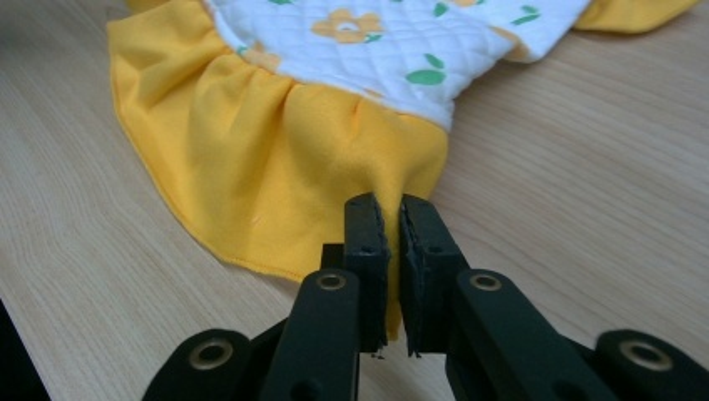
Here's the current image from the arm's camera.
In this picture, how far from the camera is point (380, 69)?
5 inches.

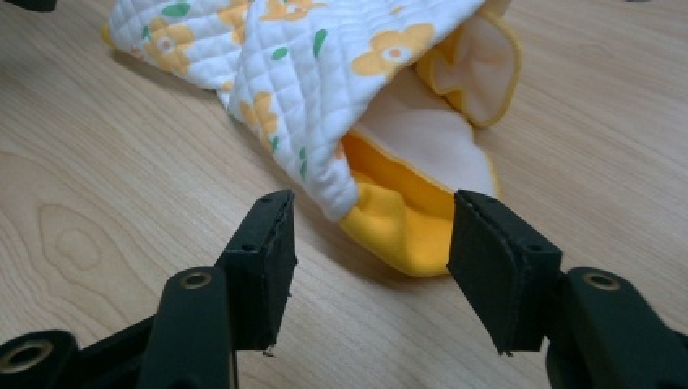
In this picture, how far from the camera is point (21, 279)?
5 inches.

